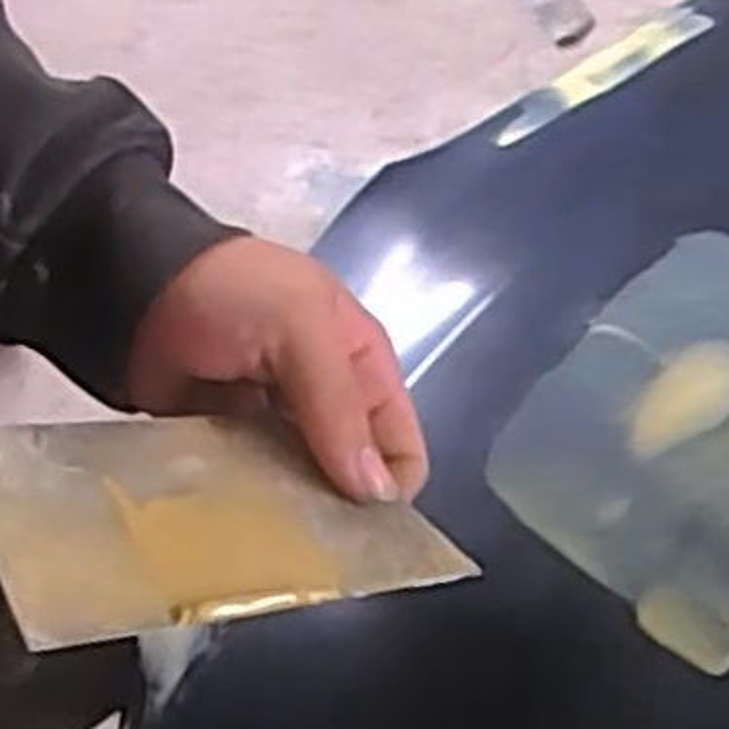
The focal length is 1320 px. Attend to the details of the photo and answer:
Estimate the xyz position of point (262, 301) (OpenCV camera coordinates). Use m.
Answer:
(-0.031, -0.019, 0.401)

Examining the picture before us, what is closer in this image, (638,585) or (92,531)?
(92,531)

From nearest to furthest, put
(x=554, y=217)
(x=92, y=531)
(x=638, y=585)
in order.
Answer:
(x=92, y=531), (x=638, y=585), (x=554, y=217)

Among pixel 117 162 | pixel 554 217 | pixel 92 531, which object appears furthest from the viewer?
pixel 554 217

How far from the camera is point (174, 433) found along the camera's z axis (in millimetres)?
404

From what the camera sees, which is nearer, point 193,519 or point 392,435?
point 193,519

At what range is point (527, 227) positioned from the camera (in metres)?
0.624

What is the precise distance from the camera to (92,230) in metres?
0.414

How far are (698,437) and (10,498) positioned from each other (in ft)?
0.975

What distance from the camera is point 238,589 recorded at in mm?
361

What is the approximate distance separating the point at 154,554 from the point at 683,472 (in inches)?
10.11

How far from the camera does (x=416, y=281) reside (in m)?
0.626

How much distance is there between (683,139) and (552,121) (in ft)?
0.254

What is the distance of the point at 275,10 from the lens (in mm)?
1862

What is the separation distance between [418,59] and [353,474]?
148.4cm

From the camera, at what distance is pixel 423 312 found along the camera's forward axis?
24.01 inches

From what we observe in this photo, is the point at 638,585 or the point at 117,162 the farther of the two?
the point at 638,585

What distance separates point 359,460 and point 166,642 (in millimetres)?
204

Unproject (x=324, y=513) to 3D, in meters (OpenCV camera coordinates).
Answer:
(-0.012, 0.045, 0.407)

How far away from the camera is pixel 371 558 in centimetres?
40.0

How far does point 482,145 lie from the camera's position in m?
0.665

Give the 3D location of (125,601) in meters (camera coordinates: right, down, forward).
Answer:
(-0.061, 0.060, 0.344)

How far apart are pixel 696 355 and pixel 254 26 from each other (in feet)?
4.644
